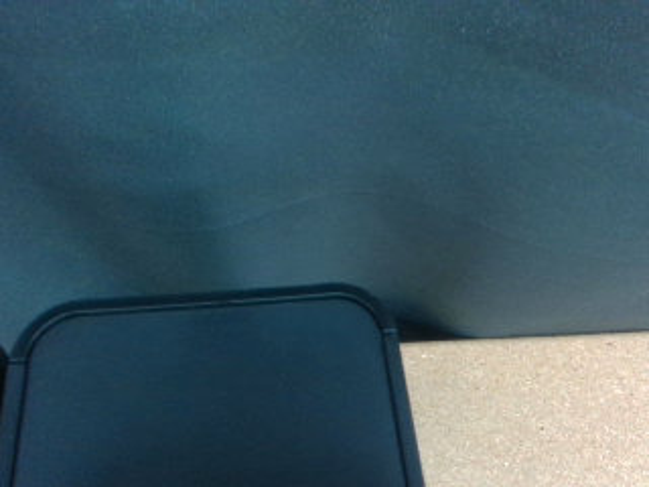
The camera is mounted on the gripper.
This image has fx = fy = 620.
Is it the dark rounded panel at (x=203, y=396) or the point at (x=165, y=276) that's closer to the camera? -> dark rounded panel at (x=203, y=396)
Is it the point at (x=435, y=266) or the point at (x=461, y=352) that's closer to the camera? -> point at (x=435, y=266)
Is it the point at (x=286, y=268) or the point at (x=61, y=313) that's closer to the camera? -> point at (x=61, y=313)
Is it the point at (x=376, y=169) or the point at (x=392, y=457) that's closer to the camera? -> point at (x=392, y=457)
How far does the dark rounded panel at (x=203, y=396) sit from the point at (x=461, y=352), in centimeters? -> 37.4
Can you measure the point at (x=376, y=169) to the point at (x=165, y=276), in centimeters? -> 16.5
